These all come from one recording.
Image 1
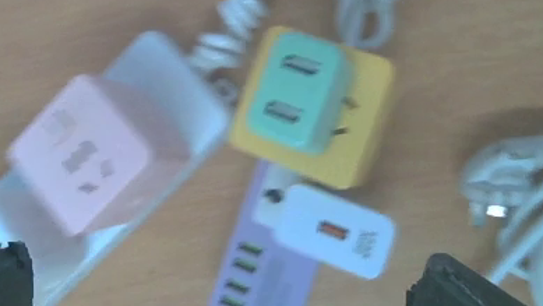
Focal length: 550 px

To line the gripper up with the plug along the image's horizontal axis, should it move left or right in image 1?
left
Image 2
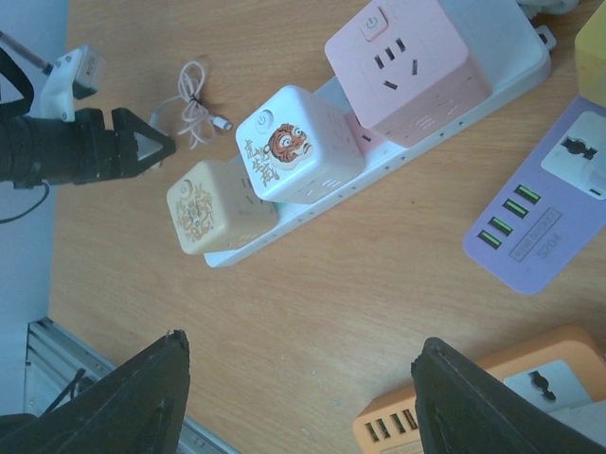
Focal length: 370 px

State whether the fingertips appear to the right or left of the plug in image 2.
left
